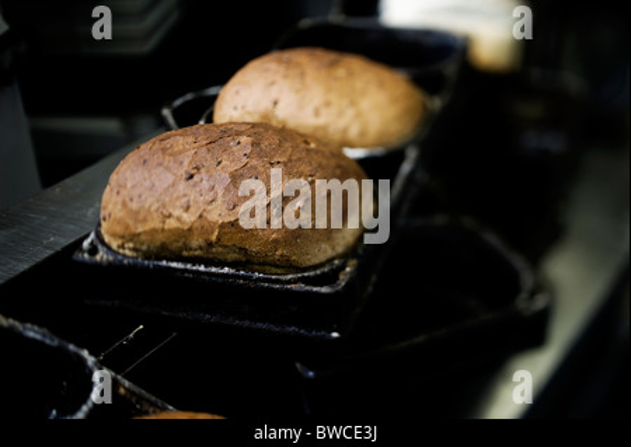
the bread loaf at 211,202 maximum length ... 21 centimetres
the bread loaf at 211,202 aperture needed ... 11 centimetres
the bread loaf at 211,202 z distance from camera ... 70 centimetres
